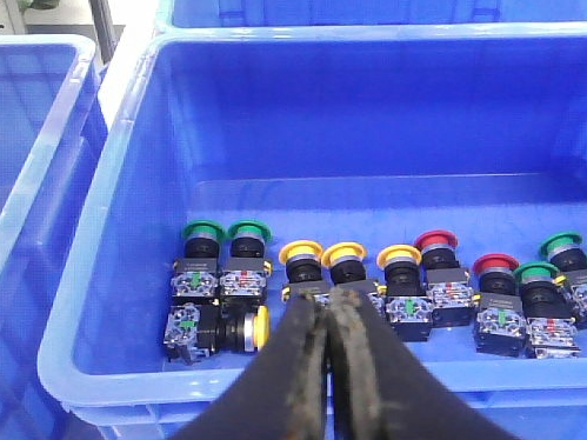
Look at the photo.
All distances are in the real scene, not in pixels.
distance between point x=207, y=158 and point x=248, y=273 - 6 inches
distance between point x=167, y=294 and point x=553, y=297 - 12 inches
distance between point x=381, y=192 and point x=245, y=411 - 20 inches
